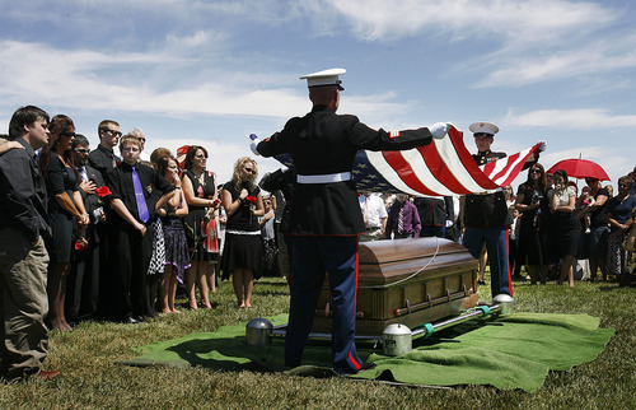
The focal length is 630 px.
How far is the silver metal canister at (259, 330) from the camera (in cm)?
478.5
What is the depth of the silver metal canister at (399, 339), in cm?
438.7
